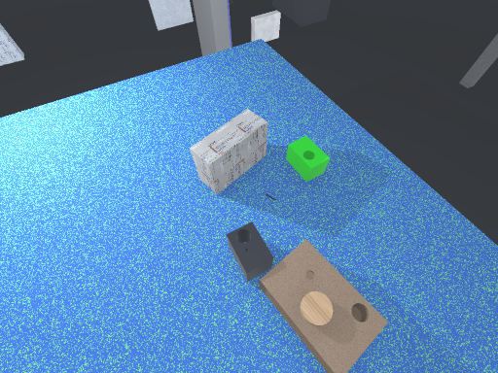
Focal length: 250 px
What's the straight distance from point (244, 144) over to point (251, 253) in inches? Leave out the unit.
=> 10.2
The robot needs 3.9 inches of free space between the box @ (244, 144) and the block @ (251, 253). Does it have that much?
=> Yes.
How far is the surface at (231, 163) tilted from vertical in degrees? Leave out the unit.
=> 0
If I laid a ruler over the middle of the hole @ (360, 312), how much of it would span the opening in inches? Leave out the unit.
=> 1.2
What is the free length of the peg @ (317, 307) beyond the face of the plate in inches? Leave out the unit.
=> 0.6
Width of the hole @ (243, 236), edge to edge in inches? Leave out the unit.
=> 1.2
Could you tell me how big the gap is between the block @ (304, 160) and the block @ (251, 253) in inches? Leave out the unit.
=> 8.4
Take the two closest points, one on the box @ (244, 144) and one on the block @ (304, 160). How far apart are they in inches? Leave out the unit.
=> 2.3
